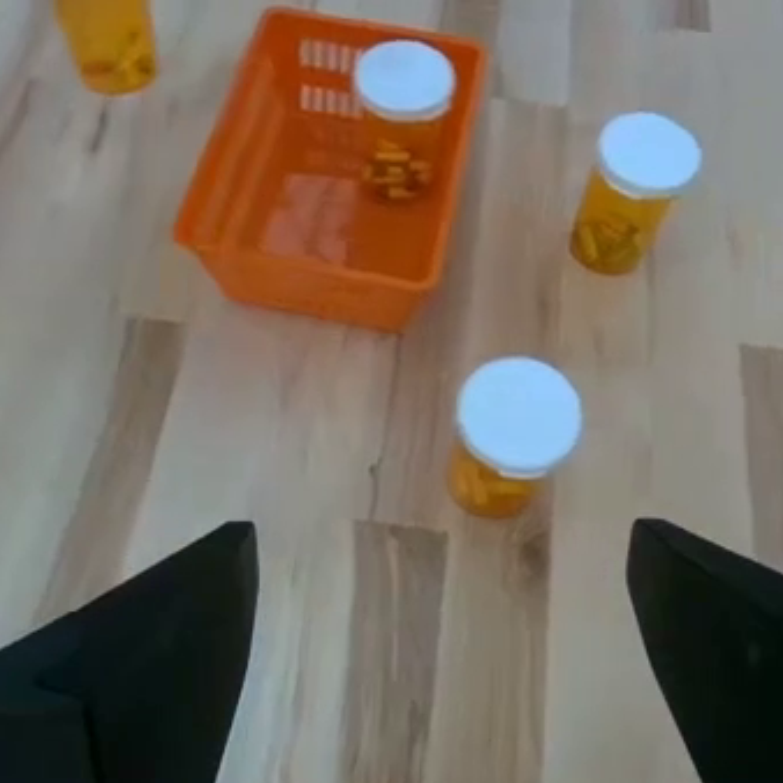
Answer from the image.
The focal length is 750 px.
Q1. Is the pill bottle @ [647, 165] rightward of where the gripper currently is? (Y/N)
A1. Y

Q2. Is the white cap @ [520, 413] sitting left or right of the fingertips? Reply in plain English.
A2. From the hand's current position, the white cap @ [520, 413] is to the right.

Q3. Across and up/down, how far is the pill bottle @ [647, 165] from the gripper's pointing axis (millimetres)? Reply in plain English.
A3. The sideways and vertical offset from the gripper's axis to the pill bottle @ [647, 165] is 104 mm to the right and 50 mm up.

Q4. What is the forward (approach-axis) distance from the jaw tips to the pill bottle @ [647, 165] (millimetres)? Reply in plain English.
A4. The approach-axis offset between the TCP and the pill bottle @ [647, 165] is 247 mm.

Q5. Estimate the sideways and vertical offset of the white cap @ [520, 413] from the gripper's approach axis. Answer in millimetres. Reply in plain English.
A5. To line the gripper up with the white cap @ [520, 413] in its own frame, it should move 38 mm to the right and 33 mm down.

